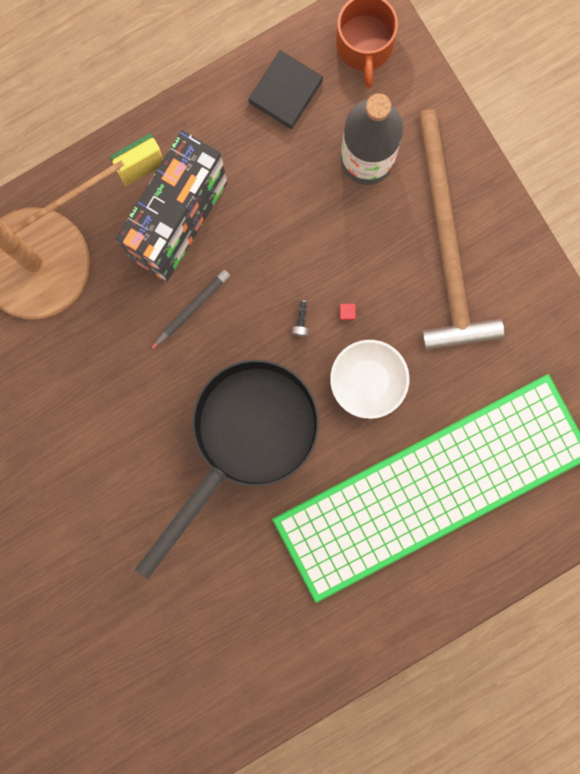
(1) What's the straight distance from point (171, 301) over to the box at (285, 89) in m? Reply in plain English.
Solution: Approximately 0.3 m.
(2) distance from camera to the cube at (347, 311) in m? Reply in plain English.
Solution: It's about 2.1 m away.
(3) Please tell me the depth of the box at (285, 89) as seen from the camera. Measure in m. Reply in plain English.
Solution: 2.2 m, roughly.
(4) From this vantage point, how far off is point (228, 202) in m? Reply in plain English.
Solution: I'd estimate 2.2 m.
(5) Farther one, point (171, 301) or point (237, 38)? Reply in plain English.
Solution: Point (237, 38), it's more distant.
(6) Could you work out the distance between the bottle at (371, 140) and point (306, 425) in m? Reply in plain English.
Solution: roughly 0.4 m
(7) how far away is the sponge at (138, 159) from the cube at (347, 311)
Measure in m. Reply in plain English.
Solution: Roughly 0.4 m.
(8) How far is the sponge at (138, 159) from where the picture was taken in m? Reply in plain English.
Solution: The sponge at (138, 159) sits about 1.9 m away.
